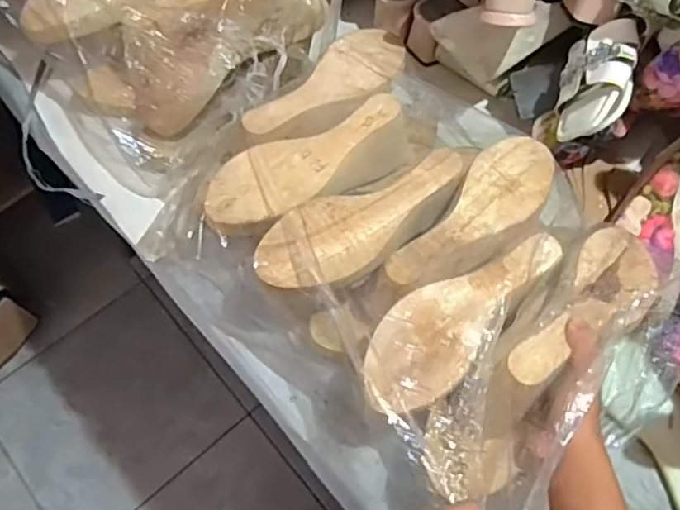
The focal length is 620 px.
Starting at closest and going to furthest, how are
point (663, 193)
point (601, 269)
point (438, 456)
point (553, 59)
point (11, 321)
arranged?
point (438, 456) < point (601, 269) < point (663, 193) < point (553, 59) < point (11, 321)

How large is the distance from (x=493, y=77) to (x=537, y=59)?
5.2cm

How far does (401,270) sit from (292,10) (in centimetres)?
31.2

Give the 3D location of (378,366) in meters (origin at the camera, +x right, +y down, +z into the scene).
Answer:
(0.033, 0.087, 0.492)

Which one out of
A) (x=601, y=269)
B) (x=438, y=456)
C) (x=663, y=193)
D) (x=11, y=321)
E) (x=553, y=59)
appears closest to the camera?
(x=438, y=456)

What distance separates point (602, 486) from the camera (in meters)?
0.416

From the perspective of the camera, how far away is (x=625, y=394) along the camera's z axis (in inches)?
20.64

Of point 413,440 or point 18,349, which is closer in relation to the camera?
point 413,440

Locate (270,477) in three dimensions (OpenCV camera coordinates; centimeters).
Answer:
(-13.4, 45.2, 131.2)

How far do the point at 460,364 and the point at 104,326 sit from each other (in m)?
1.137

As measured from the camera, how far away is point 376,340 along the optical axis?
1.637 ft

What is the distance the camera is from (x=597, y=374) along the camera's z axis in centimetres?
40.3

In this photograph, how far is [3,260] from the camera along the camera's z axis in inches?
54.45

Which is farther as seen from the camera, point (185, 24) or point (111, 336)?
point (111, 336)

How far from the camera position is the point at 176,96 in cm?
63.7

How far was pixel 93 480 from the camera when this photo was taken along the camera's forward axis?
1299mm

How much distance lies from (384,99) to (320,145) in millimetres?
81

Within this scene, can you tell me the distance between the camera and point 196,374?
1.372 metres

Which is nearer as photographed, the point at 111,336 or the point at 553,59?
the point at 553,59

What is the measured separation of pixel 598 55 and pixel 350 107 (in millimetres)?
249

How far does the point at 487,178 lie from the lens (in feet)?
1.816

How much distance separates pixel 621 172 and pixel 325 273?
0.376 m

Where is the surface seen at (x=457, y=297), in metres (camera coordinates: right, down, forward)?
(0.100, 0.035, 0.510)
